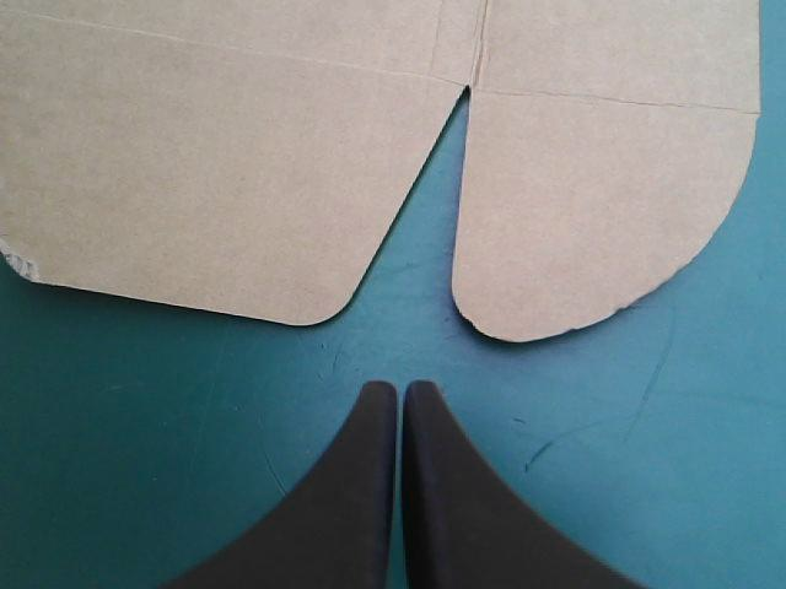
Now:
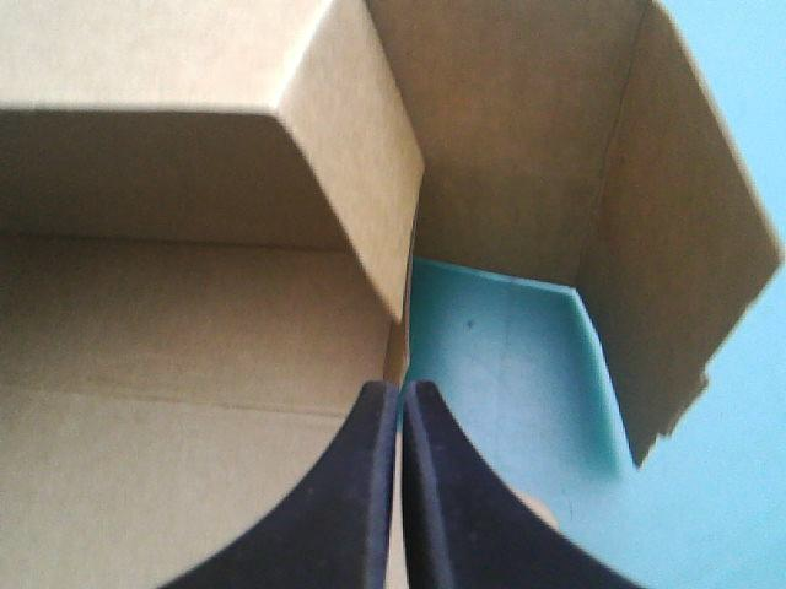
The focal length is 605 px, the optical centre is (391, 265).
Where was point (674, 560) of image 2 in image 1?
out of view
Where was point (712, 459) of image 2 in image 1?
out of view
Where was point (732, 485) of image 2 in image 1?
out of view
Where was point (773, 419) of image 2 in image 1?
out of view
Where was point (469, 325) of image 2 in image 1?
out of view
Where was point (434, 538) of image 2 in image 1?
on the gripper
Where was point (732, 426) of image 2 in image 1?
out of view
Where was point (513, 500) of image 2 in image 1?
on the gripper
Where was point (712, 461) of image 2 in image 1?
out of view
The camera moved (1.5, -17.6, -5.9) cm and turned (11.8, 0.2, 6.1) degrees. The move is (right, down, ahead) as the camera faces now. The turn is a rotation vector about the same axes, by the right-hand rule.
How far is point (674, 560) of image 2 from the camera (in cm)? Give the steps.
Match in image 1: out of view, so can't triangulate
Depth by eye ≈ 28.4 cm
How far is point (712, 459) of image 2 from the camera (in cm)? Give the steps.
Match in image 1: out of view, so can't triangulate
Depth by eye ≈ 30.0 cm
